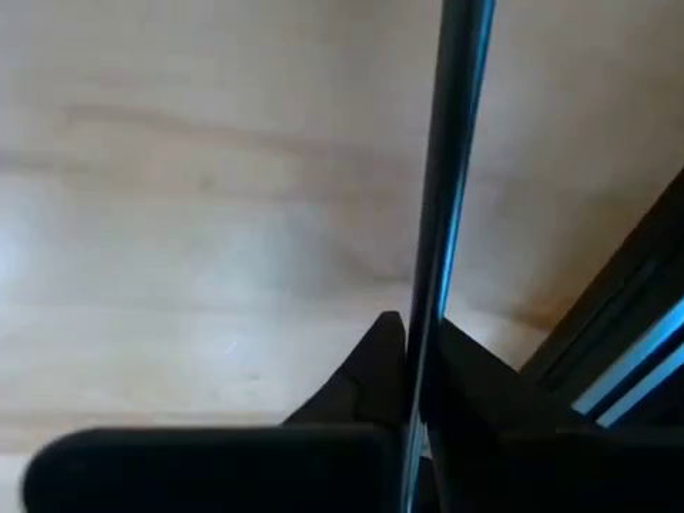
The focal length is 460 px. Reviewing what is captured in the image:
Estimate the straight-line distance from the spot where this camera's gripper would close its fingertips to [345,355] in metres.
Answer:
0.024

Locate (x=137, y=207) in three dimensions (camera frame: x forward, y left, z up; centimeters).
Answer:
(8.7, 3.7, 0.9)

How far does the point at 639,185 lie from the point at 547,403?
0.056 m

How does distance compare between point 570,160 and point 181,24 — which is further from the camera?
point 570,160

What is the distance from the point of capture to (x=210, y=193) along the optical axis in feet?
0.282

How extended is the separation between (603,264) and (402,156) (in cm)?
6.0

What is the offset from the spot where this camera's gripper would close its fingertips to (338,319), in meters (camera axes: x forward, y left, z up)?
(0.006, 0.018, 0.003)

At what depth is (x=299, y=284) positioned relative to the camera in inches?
4.11

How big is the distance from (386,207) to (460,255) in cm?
2.2

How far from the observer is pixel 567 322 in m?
0.118

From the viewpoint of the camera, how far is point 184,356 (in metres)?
0.119

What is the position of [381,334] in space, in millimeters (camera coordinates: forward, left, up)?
(92, -8, -15)

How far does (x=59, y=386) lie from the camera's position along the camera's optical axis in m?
0.124

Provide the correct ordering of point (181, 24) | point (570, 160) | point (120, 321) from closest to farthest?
point (181, 24) → point (570, 160) → point (120, 321)

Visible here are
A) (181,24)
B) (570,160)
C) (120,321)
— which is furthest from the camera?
(120,321)

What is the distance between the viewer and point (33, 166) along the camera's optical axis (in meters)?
0.080

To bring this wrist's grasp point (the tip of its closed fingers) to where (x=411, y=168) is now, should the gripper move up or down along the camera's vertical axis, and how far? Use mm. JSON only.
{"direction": "up", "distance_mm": 34}

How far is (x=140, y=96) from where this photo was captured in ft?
0.238

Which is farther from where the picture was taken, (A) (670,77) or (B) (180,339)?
(B) (180,339)

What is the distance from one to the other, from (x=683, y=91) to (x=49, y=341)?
0.141 m

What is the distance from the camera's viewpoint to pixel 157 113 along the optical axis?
0.075 m

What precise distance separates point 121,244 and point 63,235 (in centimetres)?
1.0

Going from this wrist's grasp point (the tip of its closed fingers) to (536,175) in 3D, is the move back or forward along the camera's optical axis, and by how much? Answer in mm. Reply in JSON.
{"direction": "back", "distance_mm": 20}

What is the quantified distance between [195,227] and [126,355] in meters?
0.047

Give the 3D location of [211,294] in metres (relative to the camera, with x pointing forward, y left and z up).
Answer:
(0.104, 0.029, -0.008)

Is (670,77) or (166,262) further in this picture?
(166,262)

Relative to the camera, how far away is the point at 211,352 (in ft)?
0.391
